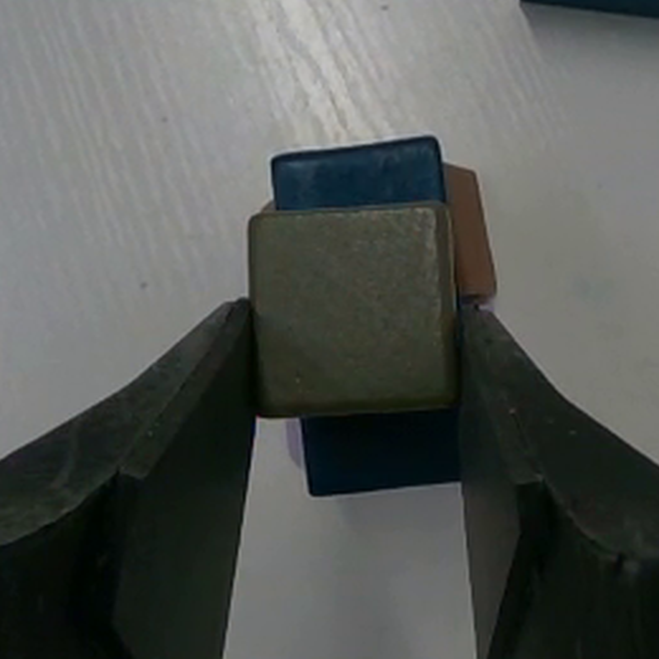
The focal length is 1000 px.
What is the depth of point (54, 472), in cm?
8.4
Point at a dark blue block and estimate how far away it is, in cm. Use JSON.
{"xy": [376, 173], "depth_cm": 17.1}
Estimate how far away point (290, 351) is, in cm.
13.8
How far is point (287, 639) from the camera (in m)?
0.228
